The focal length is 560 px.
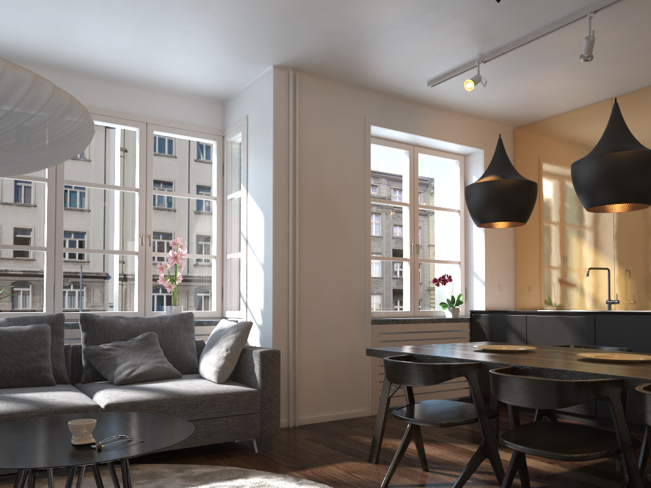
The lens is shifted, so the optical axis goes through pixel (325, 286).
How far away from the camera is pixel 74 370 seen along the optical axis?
3.86m

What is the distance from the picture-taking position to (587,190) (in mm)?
2669

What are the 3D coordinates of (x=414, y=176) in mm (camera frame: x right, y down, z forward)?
(858, -1058, 5437)

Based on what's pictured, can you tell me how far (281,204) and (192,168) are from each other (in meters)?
52.1

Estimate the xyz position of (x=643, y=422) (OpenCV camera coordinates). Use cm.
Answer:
(229, 99, 406)

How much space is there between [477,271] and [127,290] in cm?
5052

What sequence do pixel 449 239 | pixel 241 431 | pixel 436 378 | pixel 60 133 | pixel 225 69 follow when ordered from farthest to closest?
pixel 449 239 > pixel 225 69 > pixel 241 431 > pixel 436 378 > pixel 60 133

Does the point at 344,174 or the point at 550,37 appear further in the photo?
the point at 344,174

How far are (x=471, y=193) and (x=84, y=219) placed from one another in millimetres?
56130

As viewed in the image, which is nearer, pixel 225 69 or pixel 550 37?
pixel 550 37

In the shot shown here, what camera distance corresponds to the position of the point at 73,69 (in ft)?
14.5

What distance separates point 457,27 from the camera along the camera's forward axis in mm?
3736

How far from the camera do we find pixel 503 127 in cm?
581

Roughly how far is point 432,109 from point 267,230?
6.89 ft

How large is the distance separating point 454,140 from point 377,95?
3.14 feet

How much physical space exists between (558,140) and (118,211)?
79.9ft

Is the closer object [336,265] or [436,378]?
[436,378]

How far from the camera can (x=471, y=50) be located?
161 inches

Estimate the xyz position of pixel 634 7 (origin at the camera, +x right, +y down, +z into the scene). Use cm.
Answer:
(192, -173, 349)

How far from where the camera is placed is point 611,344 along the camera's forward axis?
4.27m

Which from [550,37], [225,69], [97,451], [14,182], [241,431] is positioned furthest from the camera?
[14,182]

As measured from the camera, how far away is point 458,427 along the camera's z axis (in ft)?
14.1

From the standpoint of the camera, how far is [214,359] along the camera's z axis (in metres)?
3.71
